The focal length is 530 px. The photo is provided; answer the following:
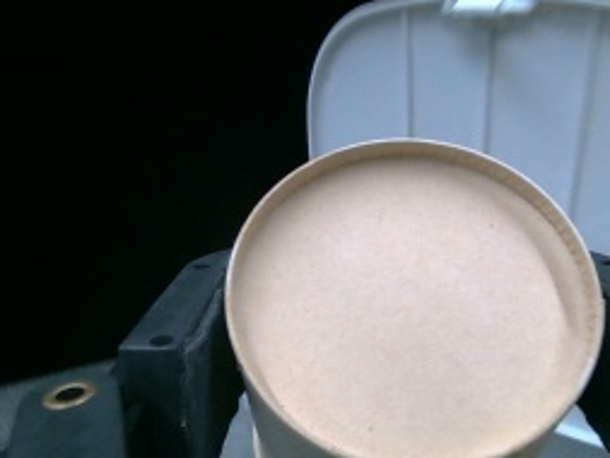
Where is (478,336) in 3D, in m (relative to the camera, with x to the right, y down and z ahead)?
(0.025, 0.016, 0.074)

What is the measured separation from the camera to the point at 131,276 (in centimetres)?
129.6

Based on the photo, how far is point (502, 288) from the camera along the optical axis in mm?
78

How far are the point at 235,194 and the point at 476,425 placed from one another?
122.0 centimetres

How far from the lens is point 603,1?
132 mm

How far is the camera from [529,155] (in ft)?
0.54

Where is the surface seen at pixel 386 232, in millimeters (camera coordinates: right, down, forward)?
(14, 1, 85)

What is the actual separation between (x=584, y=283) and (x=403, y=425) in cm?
3.5

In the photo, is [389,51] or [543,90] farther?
[389,51]

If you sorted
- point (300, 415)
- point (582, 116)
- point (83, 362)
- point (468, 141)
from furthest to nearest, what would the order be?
point (83, 362) → point (468, 141) → point (582, 116) → point (300, 415)

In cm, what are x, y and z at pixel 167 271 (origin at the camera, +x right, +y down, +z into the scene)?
(-33.2, 10.4, 131.7)

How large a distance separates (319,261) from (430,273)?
0.02m

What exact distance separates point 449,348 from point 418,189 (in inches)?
1.11

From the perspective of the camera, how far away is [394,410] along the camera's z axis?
2.71 inches

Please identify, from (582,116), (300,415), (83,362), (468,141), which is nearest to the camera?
(300,415)

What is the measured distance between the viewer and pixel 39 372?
1348mm

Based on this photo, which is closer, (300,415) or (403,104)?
(300,415)

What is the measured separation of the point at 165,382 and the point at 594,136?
13.8 centimetres

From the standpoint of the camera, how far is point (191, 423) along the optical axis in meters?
0.07

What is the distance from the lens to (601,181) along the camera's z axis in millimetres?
150

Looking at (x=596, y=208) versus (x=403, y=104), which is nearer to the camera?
(x=596, y=208)

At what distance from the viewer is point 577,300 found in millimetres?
75
